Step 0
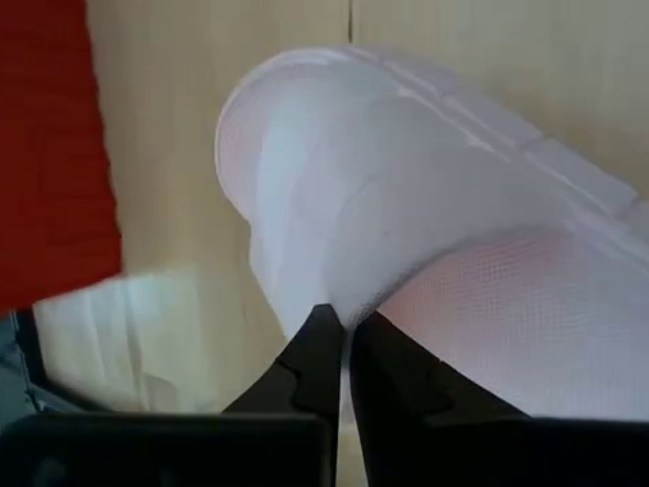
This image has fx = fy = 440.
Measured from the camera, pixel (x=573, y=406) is 12.8 cm away.
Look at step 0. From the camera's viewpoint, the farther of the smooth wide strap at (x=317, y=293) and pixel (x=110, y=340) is pixel (x=110, y=340).
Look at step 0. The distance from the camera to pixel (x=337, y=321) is 9.3 cm.
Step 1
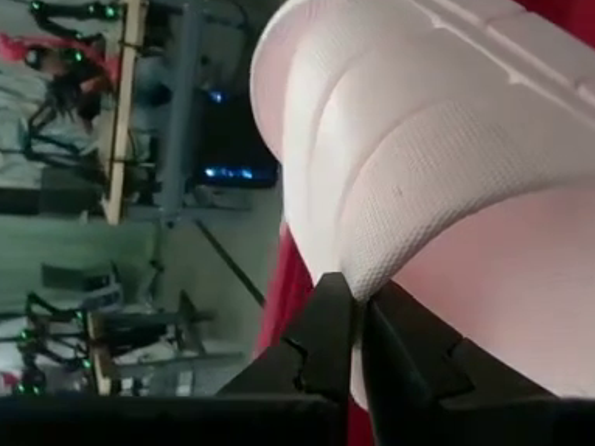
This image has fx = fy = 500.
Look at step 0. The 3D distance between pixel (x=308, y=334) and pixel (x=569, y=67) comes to 15.0 cm.
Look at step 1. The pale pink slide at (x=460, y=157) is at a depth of 8.9 cm.
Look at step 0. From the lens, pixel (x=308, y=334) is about 8.4 cm away.
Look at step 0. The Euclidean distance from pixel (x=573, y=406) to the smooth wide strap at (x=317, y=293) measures 8.2 cm.
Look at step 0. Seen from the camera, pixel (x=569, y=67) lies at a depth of 16.8 cm.
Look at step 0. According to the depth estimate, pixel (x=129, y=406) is 40.6 cm from the camera.
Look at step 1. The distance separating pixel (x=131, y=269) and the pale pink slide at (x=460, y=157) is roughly 512.8 cm.
